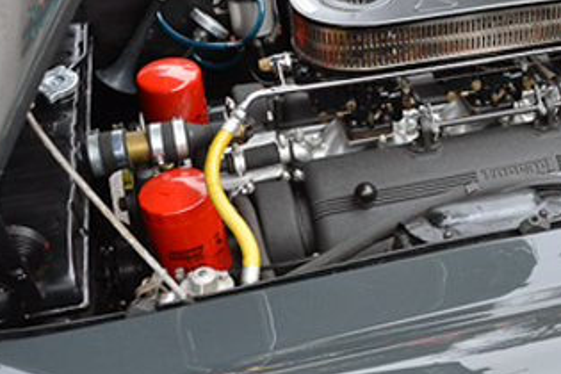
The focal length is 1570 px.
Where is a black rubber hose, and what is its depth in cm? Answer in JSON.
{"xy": [472, 191], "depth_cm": 184.4}
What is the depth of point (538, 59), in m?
2.145
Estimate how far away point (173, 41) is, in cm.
222.2
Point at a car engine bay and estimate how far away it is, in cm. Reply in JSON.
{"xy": [451, 73], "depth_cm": 210.9}
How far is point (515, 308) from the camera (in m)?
1.611
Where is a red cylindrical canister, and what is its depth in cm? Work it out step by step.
Location: (184, 221)
Edges: (161, 173), (223, 271)
Size in the image = sqrt((223 - 161)^2 + (271 - 173)^2) = 116 px
Real size: about 13.7 cm
Depth = focal length * real size / size in the image = 1570 * 13.7 / 116 = 185.4 cm
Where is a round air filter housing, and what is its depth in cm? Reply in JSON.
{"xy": [474, 2], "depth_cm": 202.7}
